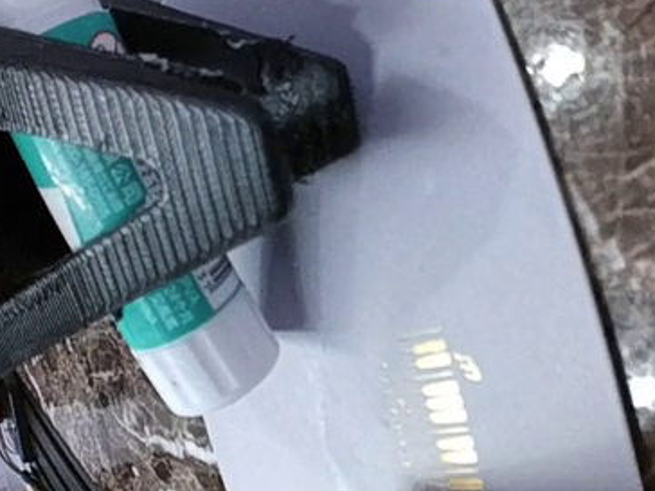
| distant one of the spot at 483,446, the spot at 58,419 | The spot at 58,419 |
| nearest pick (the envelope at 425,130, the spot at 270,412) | The envelope at 425,130 |
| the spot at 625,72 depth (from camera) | 6.2 centimeters |
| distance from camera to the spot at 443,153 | 8.3 centimeters |
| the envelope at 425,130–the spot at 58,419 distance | 31.0 centimeters |
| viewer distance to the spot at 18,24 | 7.9 centimeters |
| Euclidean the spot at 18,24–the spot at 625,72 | 8.2 centimeters |
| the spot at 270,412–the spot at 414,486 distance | 4.2 centimeters |
